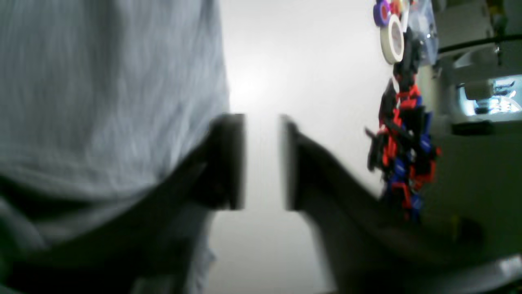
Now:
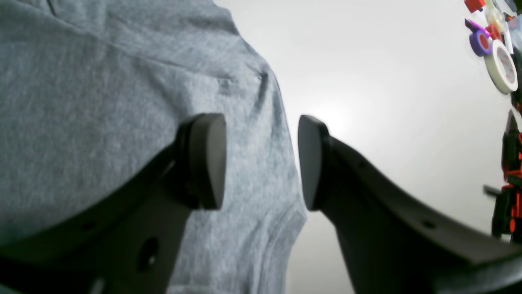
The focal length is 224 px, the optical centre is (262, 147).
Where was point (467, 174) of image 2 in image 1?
[358, 115]
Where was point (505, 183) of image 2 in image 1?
[380, 128]
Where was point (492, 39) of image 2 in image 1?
[391, 13]
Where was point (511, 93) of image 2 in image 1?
[395, 64]
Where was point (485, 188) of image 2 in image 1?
[365, 129]
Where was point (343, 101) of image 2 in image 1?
[280, 16]
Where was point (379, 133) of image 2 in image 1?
[306, 59]
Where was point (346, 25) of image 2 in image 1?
out of view
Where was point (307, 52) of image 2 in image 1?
out of view
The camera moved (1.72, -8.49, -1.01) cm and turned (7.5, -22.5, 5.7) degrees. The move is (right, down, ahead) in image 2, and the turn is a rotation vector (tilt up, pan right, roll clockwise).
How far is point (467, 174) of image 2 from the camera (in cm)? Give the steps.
Match in image 1: (358, 115)
Lens distortion: small
Corrected for the turn = (358, 115) rotated by (-7.5, 22.5, -5.7) degrees = (485, 122)
Parallax in y = 122 - 174 = -52 px
Pixels from centre = 122 - 147 = -25 px
Depth = (focal length × move down - pixels from centre × move ahead) / parallax = (224 × (-8.49) - (-25) × (-1.01)) / (-52) = (-1901.76 - 25.25) / (-52) = -1927.01 / (-52) = 37.1 cm
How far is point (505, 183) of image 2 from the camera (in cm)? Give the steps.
Match in image 1: (380, 128)
Lens distortion: too large to triangulate
Depth ≈ 39.8 cm
